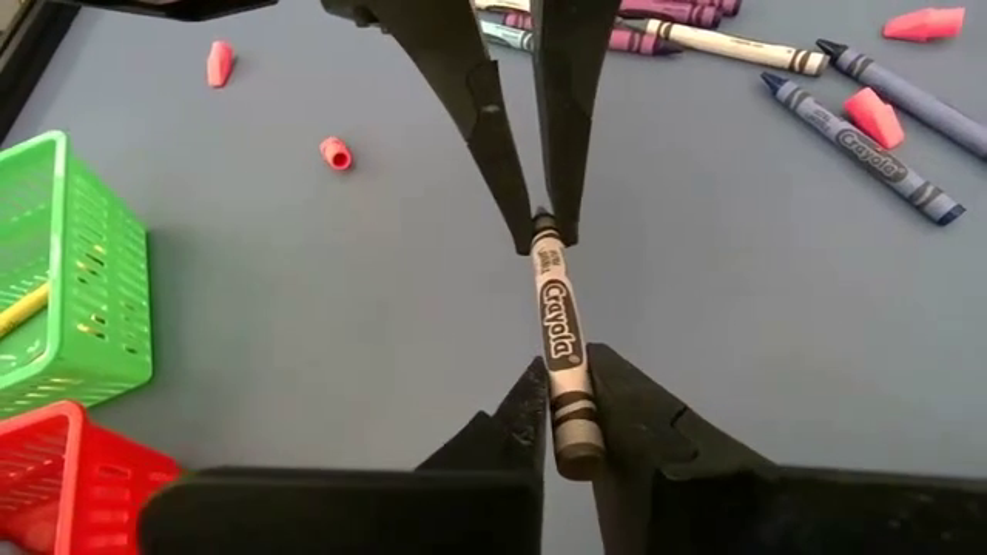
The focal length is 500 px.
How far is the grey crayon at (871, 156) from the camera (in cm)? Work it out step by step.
Actual span ≈ 9.0 cm
Endpoints: (762, 74), (953, 218)
Span in pixels = √((953 − 762)² + (218 − 74)²) = 239 px
Depth = focal length × actual span ÷ span in pixels = 500 × 9.0 ÷ 239 = 18.8 cm
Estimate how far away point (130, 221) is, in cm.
23.9
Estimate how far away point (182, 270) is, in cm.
24.1
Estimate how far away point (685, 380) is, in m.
0.18
